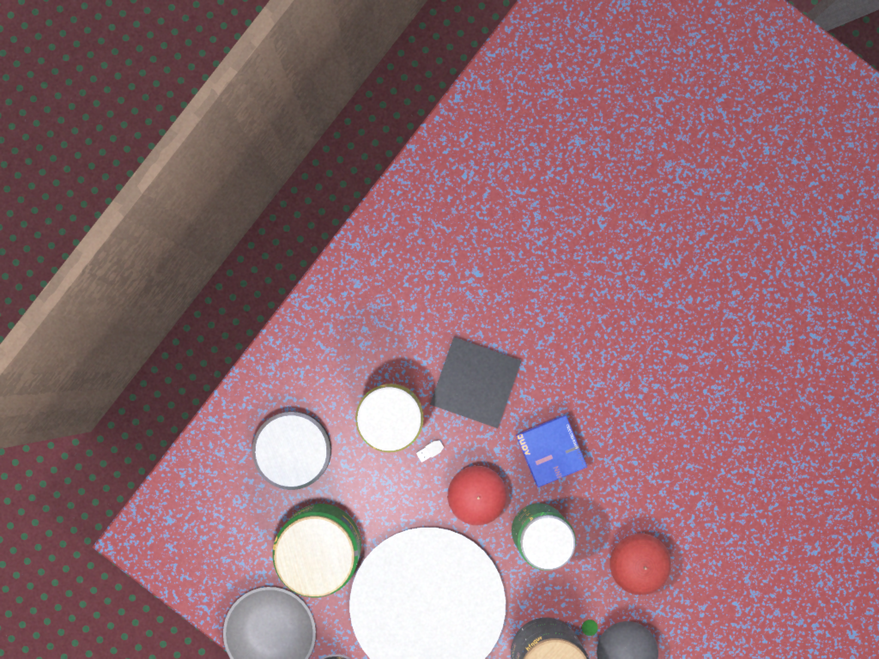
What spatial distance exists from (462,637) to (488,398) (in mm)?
265

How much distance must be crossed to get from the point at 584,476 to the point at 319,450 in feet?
0.967

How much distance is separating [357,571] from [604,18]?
2.211 feet

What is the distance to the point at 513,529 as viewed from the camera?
1794 millimetres

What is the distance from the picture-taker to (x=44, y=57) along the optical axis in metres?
2.585

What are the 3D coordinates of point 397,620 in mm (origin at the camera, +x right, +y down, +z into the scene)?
(-47, 322, 1831)

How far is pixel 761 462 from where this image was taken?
184.5 cm

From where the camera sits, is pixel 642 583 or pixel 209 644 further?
pixel 209 644

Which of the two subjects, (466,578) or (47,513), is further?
(47,513)

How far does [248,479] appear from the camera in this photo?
72.32 inches

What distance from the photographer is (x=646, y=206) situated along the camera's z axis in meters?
1.850

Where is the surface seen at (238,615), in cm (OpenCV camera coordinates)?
(-22.0, 31.4, 181.8)

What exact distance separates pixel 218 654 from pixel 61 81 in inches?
36.34

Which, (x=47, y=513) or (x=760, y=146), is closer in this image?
(x=760, y=146)

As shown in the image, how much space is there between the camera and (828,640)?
72.47 inches

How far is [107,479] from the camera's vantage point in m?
2.570

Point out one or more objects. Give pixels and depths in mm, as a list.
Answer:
- tile (475, 383): 1834 mm
- coin (590, 627): 1836 mm

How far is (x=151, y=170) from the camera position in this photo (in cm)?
174.4
